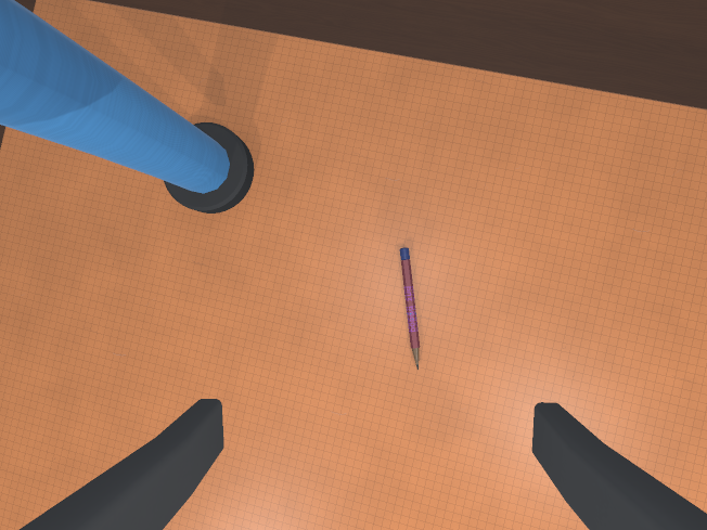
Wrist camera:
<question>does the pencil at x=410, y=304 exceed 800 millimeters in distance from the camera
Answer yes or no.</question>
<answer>no</answer>
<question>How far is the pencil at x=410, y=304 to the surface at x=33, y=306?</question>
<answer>roughly 407 millimeters</answer>
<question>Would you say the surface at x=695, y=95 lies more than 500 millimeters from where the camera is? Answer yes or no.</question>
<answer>yes</answer>
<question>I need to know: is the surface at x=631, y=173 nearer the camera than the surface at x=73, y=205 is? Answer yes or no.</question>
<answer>yes</answer>
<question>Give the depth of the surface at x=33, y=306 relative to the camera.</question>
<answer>It's 426 millimeters away.</answer>
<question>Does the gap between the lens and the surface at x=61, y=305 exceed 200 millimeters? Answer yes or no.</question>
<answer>yes</answer>
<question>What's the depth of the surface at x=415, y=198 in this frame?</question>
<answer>I'd estimate 378 millimeters.</answer>
